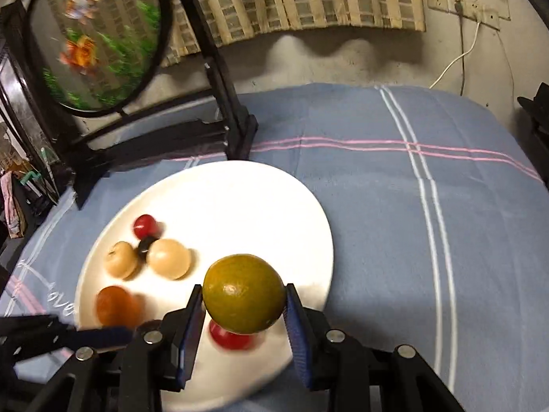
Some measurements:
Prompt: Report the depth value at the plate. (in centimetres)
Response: 24.8

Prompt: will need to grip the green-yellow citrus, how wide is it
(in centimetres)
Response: 3.6

